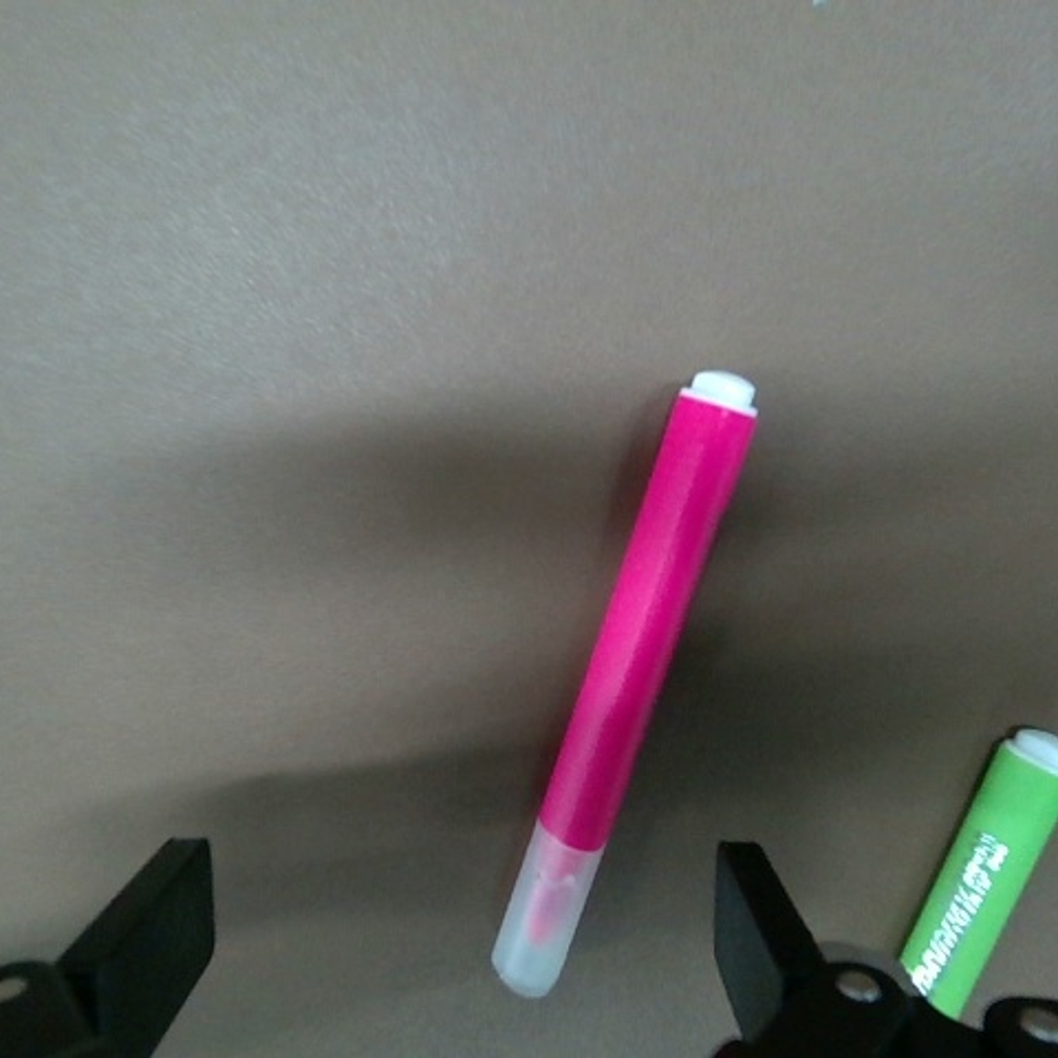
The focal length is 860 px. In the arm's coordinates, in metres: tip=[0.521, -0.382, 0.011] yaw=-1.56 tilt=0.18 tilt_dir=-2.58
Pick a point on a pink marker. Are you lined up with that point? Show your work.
Pink marker: at (646, 622)
Spot straight below the gripper: (464, 826)
Gap right in the image ≈ 0.034 m
Gap up in the image ≈ 0.048 m
Image right, in the arm's axes = (cos(yaw), sin(yaw)) = (cos(-1.56), sin(-1.56)) = (0.011, -1.000)
Image up, in the arm's axes = (-sin(yaw), cos(yaw)) = (1.000, 0.011)
Move = gap right × image right + gap up × image up = 0.034 × (0.011, -1.000) + 0.048 × (1.000, 0.011) = (0.048, -0.033) m
Target = tip + move = (0.521, -0.382) + (0.048, -0.033) = (0.569, -0.415) m
Distance to move = √(0.048² + (-0.033)²) = 0.058 m
Lined up (within 0.02 m)? 0.058 ≥ 0.02, so no
